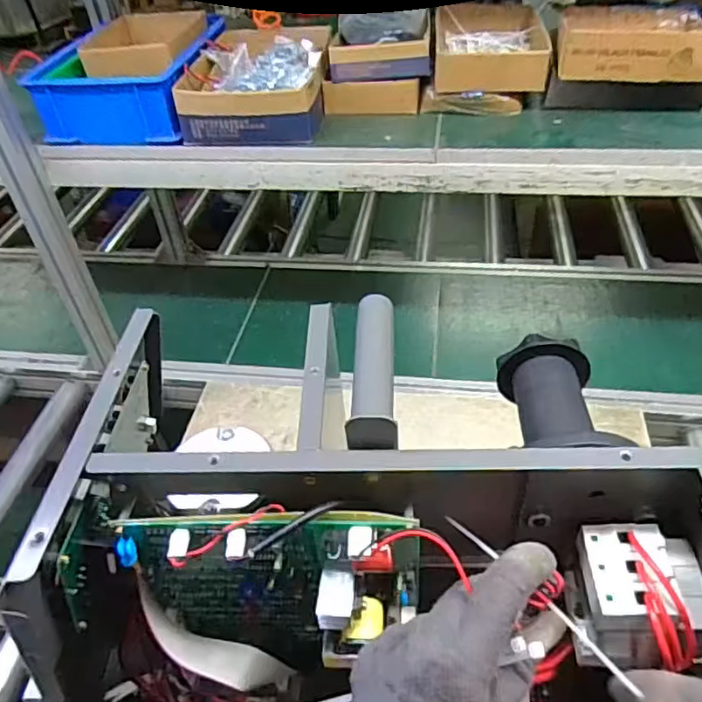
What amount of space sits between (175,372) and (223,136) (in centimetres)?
42.6

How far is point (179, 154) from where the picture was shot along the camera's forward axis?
0.829m

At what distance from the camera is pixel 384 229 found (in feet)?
5.803

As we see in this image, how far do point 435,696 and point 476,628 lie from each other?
0.034m

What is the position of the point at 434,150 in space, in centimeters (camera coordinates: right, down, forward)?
(10.4, -25.0, 75.2)

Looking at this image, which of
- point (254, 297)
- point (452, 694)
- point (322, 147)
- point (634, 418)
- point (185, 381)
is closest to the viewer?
point (452, 694)

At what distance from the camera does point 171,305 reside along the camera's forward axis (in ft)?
3.868

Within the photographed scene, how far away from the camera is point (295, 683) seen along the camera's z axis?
18.79 inches

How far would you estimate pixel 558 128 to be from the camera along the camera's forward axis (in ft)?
2.487

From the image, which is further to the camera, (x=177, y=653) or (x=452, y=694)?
(x=177, y=653)

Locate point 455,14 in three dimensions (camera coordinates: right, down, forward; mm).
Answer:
(157, -507, 909)

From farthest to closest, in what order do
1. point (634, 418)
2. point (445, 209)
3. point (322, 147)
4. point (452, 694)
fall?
point (445, 209)
point (634, 418)
point (322, 147)
point (452, 694)

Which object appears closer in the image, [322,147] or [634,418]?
[322,147]

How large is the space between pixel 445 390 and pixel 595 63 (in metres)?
0.505

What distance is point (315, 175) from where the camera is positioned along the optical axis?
0.797m

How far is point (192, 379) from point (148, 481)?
2.165ft

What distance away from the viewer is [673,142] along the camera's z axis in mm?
757

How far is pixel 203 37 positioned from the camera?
34.35 inches

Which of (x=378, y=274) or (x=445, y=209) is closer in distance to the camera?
(x=378, y=274)

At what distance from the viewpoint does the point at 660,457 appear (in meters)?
0.326

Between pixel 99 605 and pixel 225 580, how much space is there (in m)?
0.169

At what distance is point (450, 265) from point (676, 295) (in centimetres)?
42.9

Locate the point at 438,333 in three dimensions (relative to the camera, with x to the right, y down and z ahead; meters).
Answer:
(0.163, -0.032, 1.117)
